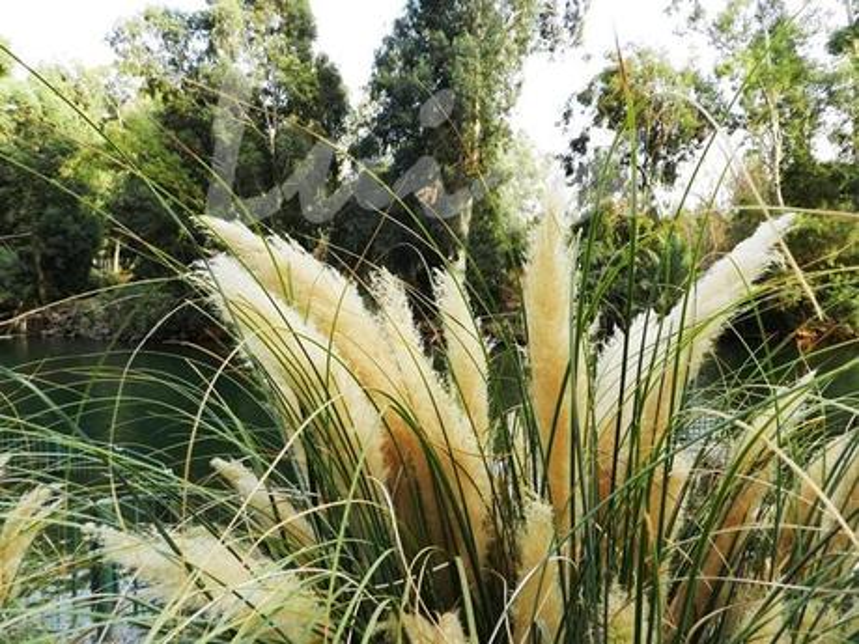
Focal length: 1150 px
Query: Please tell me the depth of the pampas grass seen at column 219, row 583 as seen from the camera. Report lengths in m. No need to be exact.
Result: 1.9
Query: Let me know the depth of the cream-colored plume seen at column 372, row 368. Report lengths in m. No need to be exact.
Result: 2.1
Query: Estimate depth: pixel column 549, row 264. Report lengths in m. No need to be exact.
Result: 2.1
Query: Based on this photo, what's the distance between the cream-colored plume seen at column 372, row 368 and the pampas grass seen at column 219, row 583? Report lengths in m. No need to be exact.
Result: 0.5
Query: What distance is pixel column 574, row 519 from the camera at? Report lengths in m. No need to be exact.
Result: 2.0
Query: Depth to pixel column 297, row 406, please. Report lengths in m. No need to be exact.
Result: 2.1
